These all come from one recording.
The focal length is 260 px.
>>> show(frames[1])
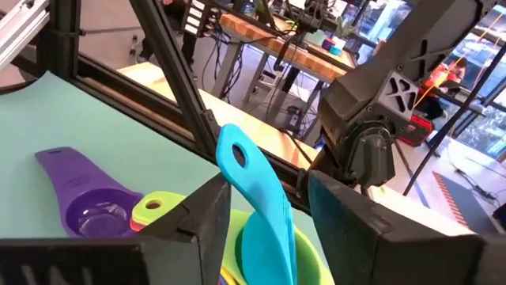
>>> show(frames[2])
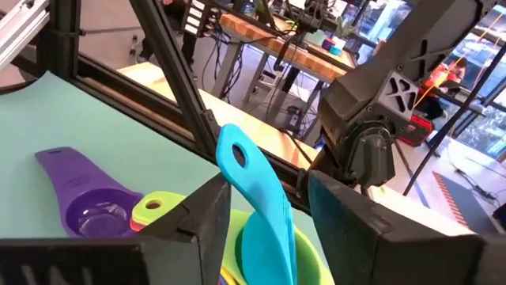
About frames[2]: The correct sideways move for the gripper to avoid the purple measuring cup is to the right.
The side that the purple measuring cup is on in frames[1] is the left.
